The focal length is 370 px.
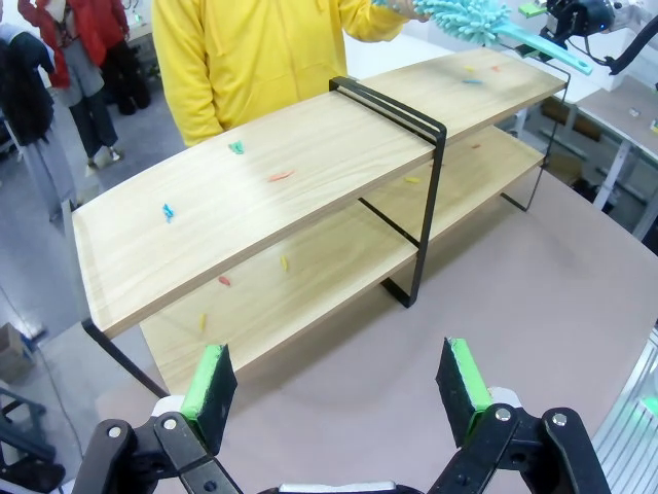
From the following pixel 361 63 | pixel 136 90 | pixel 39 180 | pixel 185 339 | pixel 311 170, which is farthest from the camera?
pixel 136 90

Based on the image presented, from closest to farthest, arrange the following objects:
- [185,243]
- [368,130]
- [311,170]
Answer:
[185,243], [311,170], [368,130]

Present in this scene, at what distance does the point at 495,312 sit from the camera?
2.107 ft

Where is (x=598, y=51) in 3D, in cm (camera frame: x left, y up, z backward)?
(-143.8, 106.8, -139.7)

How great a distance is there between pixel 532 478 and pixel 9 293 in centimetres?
281.5

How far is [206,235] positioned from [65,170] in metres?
2.558

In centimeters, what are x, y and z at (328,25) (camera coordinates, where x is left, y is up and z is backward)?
(0.1, 49.6, -71.1)

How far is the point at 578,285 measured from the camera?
26.02 inches

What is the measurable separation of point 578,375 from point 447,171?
17.74 inches

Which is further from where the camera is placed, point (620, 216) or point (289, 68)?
point (620, 216)

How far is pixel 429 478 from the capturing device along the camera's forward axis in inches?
18.48

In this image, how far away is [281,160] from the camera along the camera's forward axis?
403 millimetres

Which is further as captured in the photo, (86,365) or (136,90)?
(136,90)

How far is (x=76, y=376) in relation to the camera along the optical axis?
4.839ft

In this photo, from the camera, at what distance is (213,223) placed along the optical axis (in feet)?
1.134

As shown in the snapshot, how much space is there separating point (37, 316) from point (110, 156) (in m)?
1.545

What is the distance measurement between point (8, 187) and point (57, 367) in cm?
246.4

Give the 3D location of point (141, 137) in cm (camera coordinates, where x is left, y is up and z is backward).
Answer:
(165.5, 101.7, -290.4)

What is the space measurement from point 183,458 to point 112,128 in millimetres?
3213

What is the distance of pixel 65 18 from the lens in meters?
1.732

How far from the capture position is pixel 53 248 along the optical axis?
2.088 metres

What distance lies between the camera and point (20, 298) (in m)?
1.807

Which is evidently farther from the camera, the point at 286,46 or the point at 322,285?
the point at 286,46
